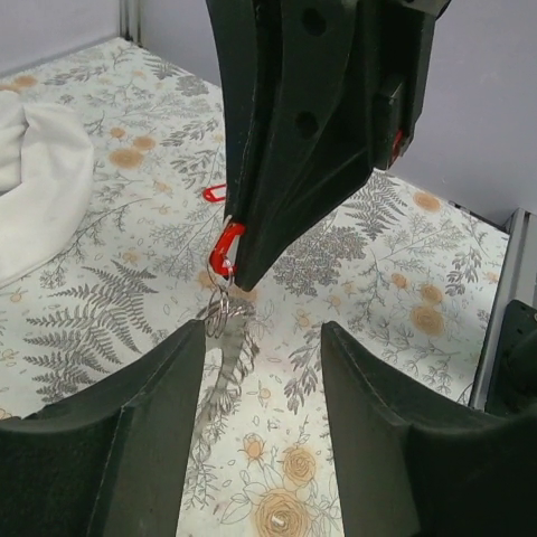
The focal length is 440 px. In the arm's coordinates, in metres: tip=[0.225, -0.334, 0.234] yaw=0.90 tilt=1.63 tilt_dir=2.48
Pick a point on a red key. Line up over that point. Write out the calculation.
Red key: pixel (227, 245)
Going straight down, the gripper lands at: (193, 509)
Offset right in the image: about -0.013 m (measured in the arm's xy plane; from this camera angle, the point appears right of the landing spot)
Offset up in the image: about 0.038 m
Image right, in the arm's axes = (cos(yaw), sin(yaw)) = (cos(0.90), sin(0.90)) = (0.622, 0.783)
Image up, in the arm's axes = (-sin(yaw), cos(yaw)) = (-0.783, 0.622)
Move = offset right * image right + offset up * image up = -0.013 * (0.622, 0.783) + 0.038 * (-0.783, 0.622) = (-0.038, 0.013) m
Target = tip + move = (0.225, -0.334) + (-0.038, 0.013) = (0.187, -0.321) m
Length of the move = sqrt((-0.038)^2 + 0.013^2) = 0.040 m
Already lined up (within 0.02 m)? 0.040 >= 0.02, so no
